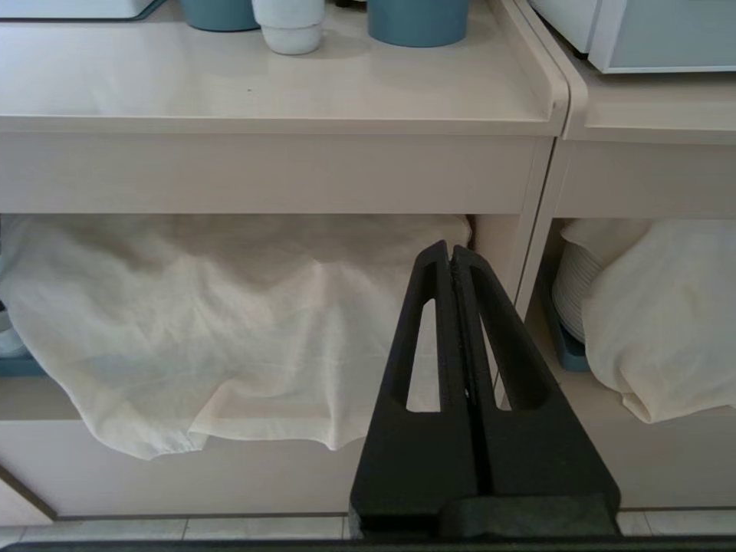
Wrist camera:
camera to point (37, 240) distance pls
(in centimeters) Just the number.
78
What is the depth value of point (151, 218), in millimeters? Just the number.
780
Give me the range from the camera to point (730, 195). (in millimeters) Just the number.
461
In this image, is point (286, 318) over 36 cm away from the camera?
Yes
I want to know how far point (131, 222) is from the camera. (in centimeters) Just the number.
79
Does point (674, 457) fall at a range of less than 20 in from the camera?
No
